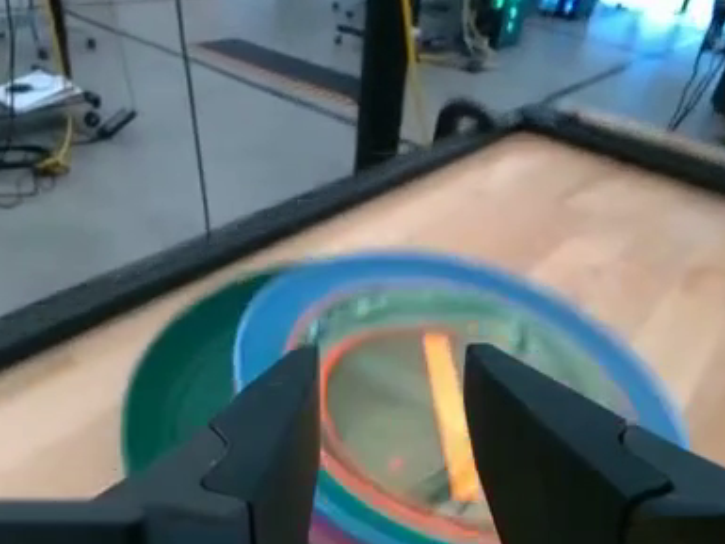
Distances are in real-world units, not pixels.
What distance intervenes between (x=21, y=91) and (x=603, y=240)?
10.061ft

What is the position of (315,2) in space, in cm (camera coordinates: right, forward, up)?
(-44.4, 563.7, 249.6)

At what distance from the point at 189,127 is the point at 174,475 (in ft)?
10.826

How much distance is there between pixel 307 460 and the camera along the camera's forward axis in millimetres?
90

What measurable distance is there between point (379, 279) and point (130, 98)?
11.357ft

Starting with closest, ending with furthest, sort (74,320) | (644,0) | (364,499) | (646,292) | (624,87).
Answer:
(364,499) < (74,320) < (646,292) < (624,87) < (644,0)

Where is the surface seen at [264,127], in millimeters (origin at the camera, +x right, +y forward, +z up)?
(-521, 3208, 765)

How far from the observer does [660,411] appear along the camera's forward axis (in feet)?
0.907

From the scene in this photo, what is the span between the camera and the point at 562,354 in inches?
12.45

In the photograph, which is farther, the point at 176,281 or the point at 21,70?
the point at 21,70

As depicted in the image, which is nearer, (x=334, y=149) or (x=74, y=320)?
(x=74, y=320)

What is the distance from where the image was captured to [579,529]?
6.7cm

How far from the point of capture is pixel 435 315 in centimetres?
33.0

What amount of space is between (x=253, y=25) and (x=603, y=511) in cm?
533.3

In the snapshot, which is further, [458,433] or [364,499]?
[458,433]

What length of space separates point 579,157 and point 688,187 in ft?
0.401

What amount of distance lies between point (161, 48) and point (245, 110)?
1267 millimetres

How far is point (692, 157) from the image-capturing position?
29.54 inches

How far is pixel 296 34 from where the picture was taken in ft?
15.892

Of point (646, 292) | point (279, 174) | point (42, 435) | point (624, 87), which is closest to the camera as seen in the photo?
point (42, 435)

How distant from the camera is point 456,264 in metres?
0.357

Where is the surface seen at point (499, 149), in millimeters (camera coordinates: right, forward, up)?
(161, 728, 144)

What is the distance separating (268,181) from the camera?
2664mm
